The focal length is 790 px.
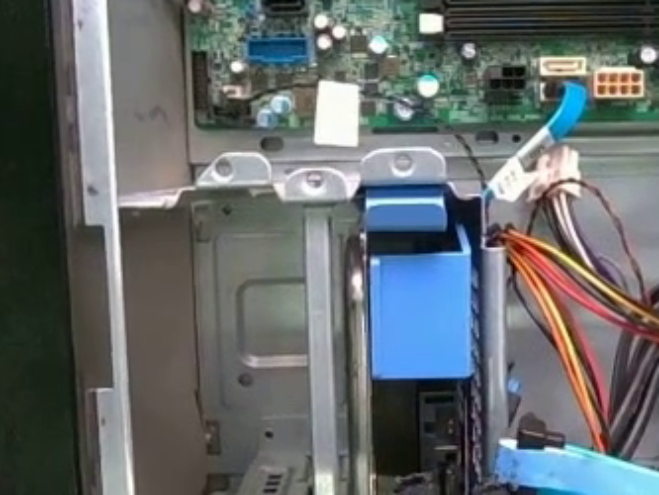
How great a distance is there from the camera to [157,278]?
0.268 meters

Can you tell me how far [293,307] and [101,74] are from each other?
18.4 centimetres

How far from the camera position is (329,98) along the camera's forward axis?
28.9 centimetres

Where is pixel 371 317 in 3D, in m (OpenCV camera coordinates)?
(0.009, 0.015, 0.164)

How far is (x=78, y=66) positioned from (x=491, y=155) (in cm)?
19.0

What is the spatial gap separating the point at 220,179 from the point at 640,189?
20.6 centimetres

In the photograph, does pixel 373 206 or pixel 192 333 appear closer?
pixel 373 206

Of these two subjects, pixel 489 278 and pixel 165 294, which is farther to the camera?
pixel 165 294

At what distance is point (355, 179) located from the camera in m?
0.160

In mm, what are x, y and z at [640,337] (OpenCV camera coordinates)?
(107, 31, 263)

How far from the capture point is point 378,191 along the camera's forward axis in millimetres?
161

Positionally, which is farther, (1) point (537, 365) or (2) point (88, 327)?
(1) point (537, 365)

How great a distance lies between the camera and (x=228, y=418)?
1.082 feet

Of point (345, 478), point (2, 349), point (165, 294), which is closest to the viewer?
point (2, 349)

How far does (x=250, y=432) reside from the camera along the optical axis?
330 mm

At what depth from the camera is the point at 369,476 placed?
17.4cm

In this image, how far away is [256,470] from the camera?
0.320 m

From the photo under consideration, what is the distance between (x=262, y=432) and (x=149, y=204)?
7.27 inches

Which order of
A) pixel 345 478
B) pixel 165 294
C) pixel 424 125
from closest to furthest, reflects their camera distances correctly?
1. pixel 345 478
2. pixel 165 294
3. pixel 424 125

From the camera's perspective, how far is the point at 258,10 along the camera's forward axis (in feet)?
0.977

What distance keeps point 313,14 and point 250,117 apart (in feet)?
0.150

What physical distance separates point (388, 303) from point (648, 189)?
7.30 inches

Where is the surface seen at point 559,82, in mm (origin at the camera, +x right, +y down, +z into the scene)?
(87, -63, 289)
